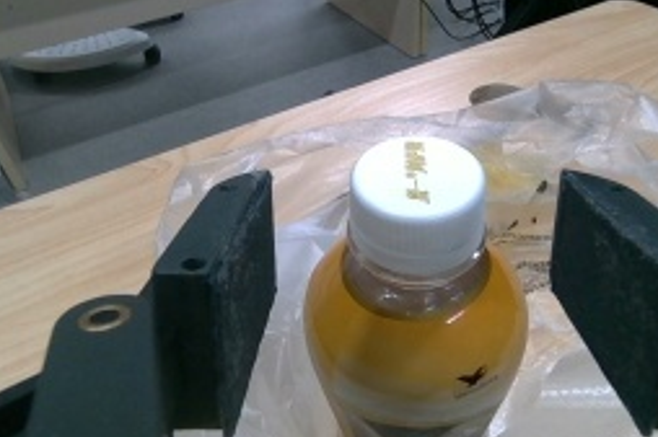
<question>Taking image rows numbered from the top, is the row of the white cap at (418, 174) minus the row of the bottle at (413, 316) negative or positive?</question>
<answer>negative</answer>
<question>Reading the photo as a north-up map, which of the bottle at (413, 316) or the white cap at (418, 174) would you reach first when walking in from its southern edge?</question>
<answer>the bottle</answer>
